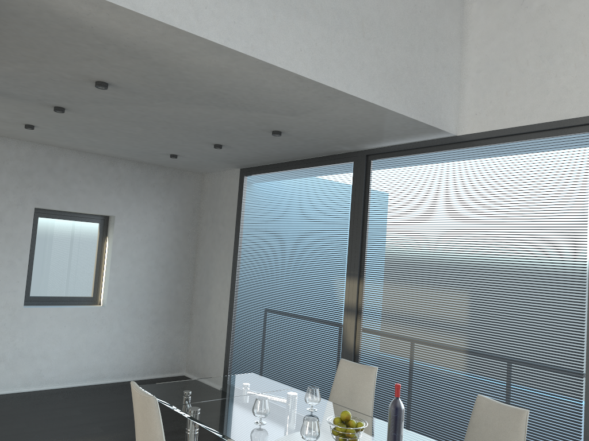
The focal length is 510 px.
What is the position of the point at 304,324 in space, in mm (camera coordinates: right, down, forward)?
(101, 1040, 5109)

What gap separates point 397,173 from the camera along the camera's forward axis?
4.47 meters

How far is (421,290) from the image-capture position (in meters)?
4.12

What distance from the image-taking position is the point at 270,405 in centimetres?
313

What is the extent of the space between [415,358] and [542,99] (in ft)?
7.11

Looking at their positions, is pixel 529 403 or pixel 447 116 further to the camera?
pixel 447 116

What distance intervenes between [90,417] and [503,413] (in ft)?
12.6

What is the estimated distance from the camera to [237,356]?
595 centimetres

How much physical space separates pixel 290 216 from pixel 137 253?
2158 millimetres

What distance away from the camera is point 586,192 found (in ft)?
10.7

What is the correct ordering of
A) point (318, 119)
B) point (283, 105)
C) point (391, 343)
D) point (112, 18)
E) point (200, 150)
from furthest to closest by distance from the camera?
point (200, 150) → point (391, 343) → point (318, 119) → point (283, 105) → point (112, 18)

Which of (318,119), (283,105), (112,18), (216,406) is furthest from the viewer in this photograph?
(318,119)

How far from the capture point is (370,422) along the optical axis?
2.92m

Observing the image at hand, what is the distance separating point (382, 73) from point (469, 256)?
1.52 meters

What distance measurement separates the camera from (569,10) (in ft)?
11.3

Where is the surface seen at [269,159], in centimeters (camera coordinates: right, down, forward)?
(-27, -67, 556)

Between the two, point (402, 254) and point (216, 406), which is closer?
point (216, 406)

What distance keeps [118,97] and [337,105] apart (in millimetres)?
1573

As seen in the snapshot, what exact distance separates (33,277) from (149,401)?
13.6ft

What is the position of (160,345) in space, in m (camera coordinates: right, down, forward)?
(-1.72, 1.61, 6.55)

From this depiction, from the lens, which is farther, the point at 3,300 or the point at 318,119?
the point at 3,300

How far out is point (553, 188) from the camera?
3.44 m

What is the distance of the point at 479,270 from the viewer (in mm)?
3785
